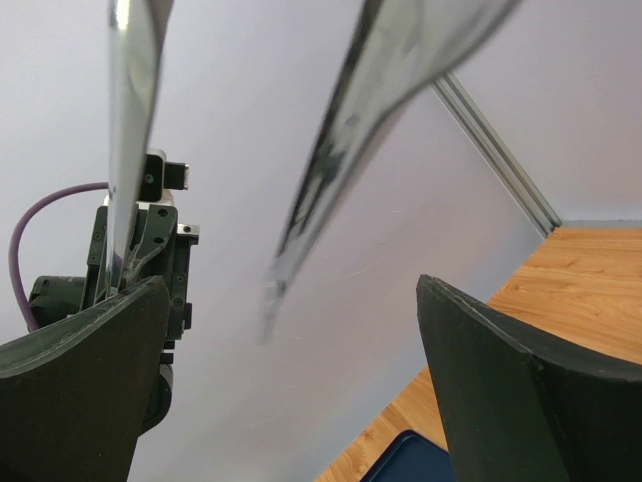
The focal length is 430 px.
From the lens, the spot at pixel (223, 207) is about 27 in away.
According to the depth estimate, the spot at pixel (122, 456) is 4 in from the camera.
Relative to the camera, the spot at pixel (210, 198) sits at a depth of 27 in.
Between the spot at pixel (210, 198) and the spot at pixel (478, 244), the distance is 19 in.
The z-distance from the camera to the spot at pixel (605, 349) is 21 in.
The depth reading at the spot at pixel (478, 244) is 32 in.
